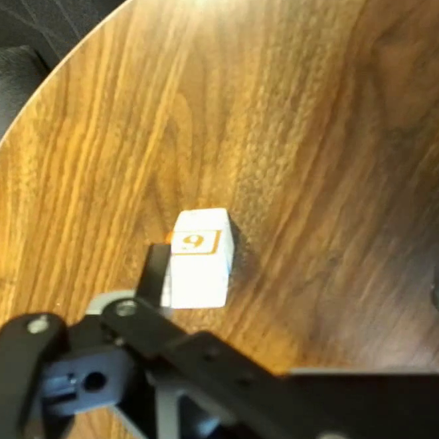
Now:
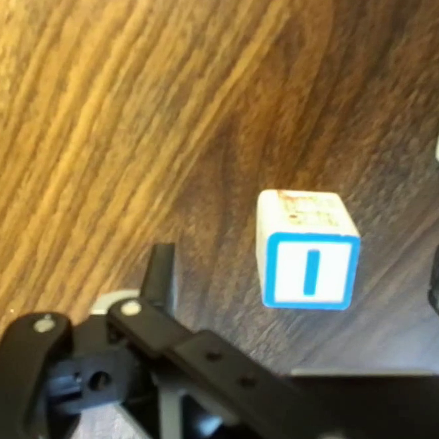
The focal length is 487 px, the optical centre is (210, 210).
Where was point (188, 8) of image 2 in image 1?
[116, 122]
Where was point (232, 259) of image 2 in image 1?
hidden
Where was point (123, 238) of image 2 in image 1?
[111, 251]
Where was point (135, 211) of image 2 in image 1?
[114, 234]
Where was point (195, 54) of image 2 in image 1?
[125, 144]
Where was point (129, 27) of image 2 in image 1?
[88, 136]
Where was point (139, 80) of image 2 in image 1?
[100, 161]
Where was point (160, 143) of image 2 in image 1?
[118, 193]
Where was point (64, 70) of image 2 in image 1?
[61, 162]
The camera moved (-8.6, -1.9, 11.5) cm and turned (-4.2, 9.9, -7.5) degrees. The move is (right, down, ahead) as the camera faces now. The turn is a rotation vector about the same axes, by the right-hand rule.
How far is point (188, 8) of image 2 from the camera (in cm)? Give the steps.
In image 1: (116, 122)
Lens distortion: small
With the camera's turn undone = (116, 122) rotated by (4.2, -9.9, 7.5) degrees = (38, 61)
Shift in x = 38 - 188 = -150 px
Pixels from centre = 38 - 210 = -172 px
Depth = (focal length × move right - pixels from centre × move ahead) / shift = (487 × (-8.6) - (-172) × 11.5) / (-150) = (-4188.2 - (-1978)) / (-150) = -2210.2 / (-150) = 14.7 cm
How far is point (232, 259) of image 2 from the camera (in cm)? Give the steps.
In image 1: hidden, so can't triangulate
Depth by eye ≈ 19.0 cm
